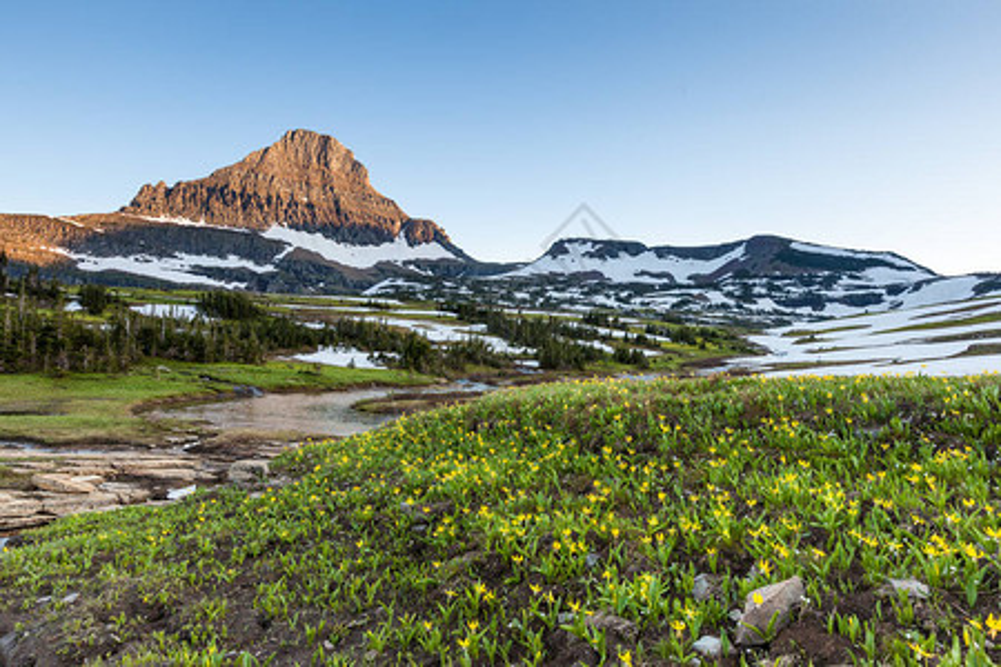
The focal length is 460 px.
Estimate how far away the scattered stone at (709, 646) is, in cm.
425.8
